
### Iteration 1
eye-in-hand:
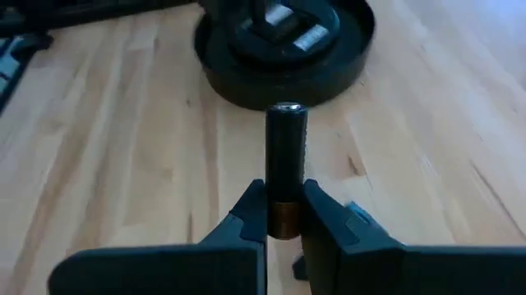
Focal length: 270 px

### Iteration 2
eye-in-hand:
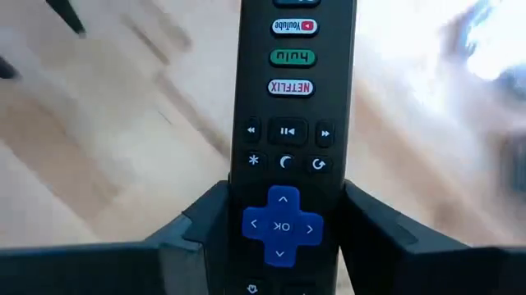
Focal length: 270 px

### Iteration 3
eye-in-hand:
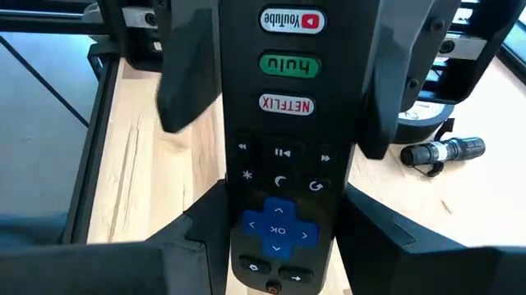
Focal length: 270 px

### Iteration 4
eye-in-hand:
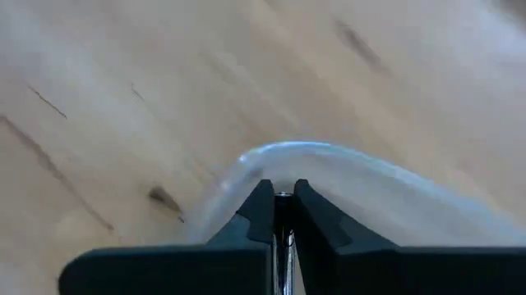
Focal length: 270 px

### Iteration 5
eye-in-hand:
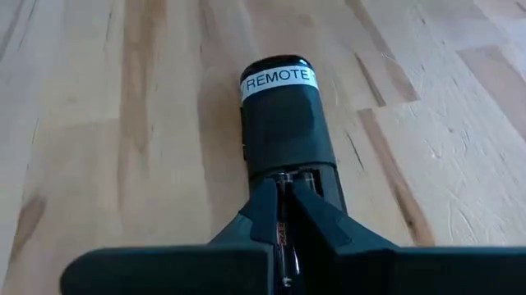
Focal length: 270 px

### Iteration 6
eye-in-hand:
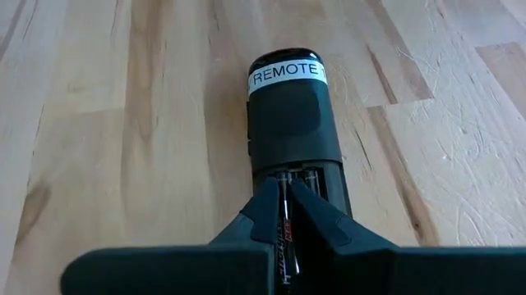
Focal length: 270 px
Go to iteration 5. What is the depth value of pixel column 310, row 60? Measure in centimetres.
18.0 centimetres.
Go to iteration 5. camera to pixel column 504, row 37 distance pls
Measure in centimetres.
19.6 centimetres.
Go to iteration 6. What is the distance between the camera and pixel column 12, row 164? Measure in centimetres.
13.8 centimetres.
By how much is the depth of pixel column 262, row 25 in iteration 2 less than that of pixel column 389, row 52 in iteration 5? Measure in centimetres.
9.5 centimetres.
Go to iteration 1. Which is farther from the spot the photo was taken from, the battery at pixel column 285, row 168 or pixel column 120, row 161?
Pixel column 120, row 161.
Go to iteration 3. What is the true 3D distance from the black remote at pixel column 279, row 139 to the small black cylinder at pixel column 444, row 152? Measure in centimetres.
33.5 centimetres.
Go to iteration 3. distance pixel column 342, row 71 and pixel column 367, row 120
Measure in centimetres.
1.5 centimetres.
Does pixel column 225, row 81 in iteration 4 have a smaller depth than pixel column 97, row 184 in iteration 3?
Yes.
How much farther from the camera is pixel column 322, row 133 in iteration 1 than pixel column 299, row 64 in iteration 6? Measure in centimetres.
11.6 centimetres.
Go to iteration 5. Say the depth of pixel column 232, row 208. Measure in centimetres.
13.3 centimetres.
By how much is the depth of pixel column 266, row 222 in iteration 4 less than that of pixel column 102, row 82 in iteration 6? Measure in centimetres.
9.1 centimetres.
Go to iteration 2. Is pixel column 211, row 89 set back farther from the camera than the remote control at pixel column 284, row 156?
Yes.
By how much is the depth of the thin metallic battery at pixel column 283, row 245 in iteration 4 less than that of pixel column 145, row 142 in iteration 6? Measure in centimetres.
5.2 centimetres.
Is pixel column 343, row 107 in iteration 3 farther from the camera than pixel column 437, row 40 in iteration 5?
No.
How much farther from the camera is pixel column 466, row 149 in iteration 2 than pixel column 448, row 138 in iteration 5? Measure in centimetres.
8.5 centimetres.
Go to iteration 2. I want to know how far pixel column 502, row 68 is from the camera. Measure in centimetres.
26.6 centimetres.
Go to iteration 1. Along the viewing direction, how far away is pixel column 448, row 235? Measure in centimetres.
19.4 centimetres.
